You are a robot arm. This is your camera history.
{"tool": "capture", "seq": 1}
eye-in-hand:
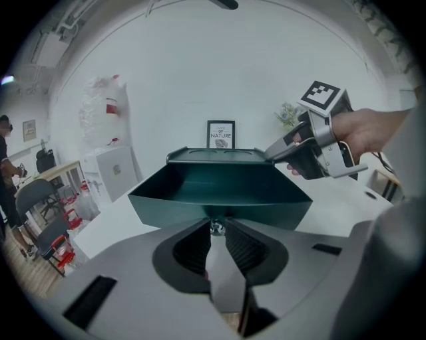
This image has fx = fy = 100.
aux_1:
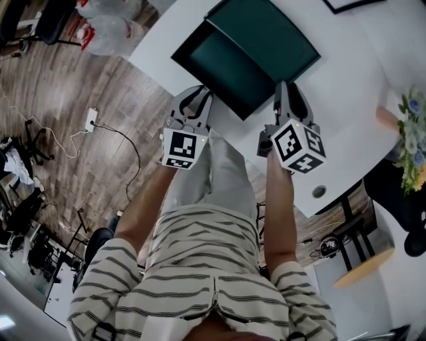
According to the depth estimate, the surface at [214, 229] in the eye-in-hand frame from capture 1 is 110 millimeters from the camera.
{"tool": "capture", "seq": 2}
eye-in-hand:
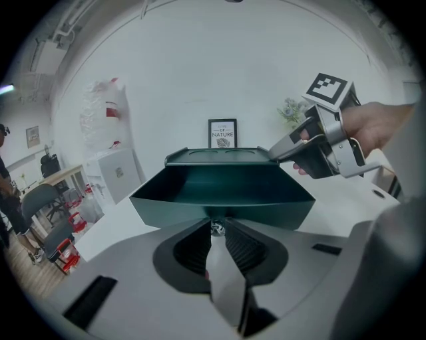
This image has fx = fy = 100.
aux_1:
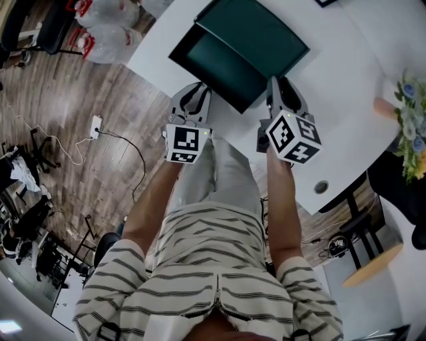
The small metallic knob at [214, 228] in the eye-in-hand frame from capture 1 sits 110 millimeters from the camera.
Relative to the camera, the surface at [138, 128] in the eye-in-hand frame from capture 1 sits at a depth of 560 millimeters.
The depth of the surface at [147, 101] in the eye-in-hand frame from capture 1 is 497 millimeters.
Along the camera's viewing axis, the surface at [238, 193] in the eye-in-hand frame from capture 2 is 201 millimeters out.
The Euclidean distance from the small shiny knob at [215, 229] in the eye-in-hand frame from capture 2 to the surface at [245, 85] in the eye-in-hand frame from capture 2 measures 633 millimeters.
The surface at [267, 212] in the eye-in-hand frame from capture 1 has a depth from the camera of 112 millimeters.
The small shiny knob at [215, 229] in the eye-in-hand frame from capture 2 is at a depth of 112 millimeters.
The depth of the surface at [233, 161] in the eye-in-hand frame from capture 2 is 201 millimeters.
